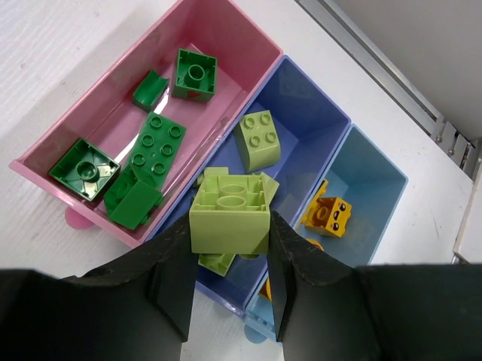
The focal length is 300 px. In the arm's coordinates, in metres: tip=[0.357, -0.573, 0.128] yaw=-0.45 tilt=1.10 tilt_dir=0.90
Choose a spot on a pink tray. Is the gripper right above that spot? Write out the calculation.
Pink tray: at (213, 28)
Going straight down, the gripper lands at: (231, 216)
Gap right in the picture ~ 0.006 m (as if seen from straight overhead; perspective puts the point's pixel left of the landing spot)
Gap up in the picture ~ 0.148 m
Picture right, in the arm's axes = (cos(yaw), sin(yaw)) = (cos(-0.45), sin(-0.45)) = (0.900, -0.435)
Picture up, in the arm's axes = (-sin(yaw), cos(yaw)) = (0.435, 0.900)
Move = gap right * picture right + gap up * picture up = 0.006 * (0.900, -0.435) + 0.148 * (0.435, 0.900) = (0.070, 0.131) m
New position = tip + move = (0.357, -0.573) + (0.070, 0.131) = (0.427, -0.442) m
Distance to move = sqrt(0.070**2 + 0.131**2) = 0.149 m
Lined up (within 0.02 m)? 0.149 >= 0.02, so no
